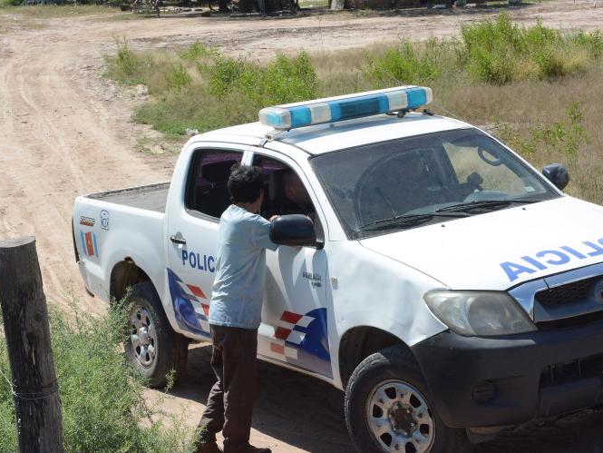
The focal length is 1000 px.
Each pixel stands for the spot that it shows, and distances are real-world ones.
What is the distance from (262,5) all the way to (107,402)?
44.6 meters

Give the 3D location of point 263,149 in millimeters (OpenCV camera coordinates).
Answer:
(-234, -473, 6123)

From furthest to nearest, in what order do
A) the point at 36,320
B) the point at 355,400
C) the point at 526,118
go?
the point at 526,118
the point at 355,400
the point at 36,320

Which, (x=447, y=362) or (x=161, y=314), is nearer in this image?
(x=447, y=362)

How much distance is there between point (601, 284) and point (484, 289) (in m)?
0.59

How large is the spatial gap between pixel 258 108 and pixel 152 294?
11942mm

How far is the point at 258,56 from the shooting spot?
30969 millimetres

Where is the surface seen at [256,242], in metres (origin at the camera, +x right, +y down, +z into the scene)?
(-0.24, 0.09, 5.35)

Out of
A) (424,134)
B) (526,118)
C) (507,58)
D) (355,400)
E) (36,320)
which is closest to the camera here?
(36,320)

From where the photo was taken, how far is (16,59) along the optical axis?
31965mm

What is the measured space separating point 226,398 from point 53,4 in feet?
182

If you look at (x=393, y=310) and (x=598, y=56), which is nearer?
(x=393, y=310)

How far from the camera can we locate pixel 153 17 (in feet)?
158

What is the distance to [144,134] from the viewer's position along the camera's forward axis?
19.1 metres

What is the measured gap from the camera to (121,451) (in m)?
4.97

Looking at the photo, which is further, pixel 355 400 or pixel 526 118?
pixel 526 118

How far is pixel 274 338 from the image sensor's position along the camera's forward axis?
582 centimetres

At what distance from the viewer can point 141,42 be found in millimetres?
37343

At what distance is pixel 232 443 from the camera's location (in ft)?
18.0

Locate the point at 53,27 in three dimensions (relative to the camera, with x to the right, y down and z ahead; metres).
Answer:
(-11.02, -8.84, 44.57)

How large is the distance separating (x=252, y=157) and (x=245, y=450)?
1795 millimetres

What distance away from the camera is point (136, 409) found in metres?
5.64

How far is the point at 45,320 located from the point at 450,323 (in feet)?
6.02
